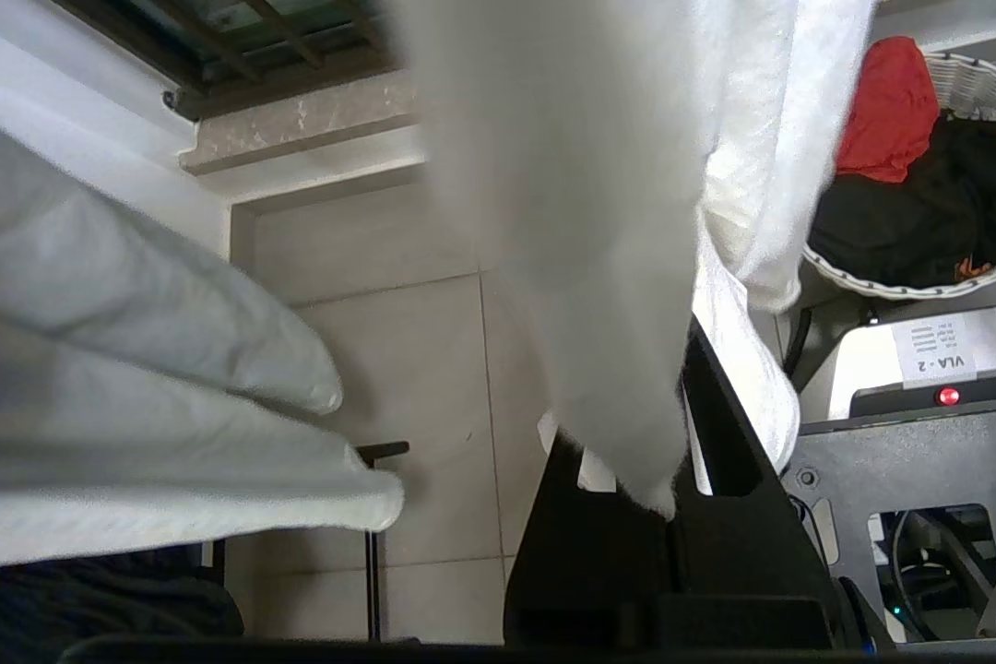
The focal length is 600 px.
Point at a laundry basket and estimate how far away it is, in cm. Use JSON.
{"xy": [978, 86], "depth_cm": 88.0}
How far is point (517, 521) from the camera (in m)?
1.196
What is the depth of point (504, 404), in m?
1.249
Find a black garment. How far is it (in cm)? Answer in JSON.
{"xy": [896, 233], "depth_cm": 86.5}
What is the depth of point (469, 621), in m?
1.208
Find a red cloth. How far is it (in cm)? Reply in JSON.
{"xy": [896, 109], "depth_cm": 84.7}
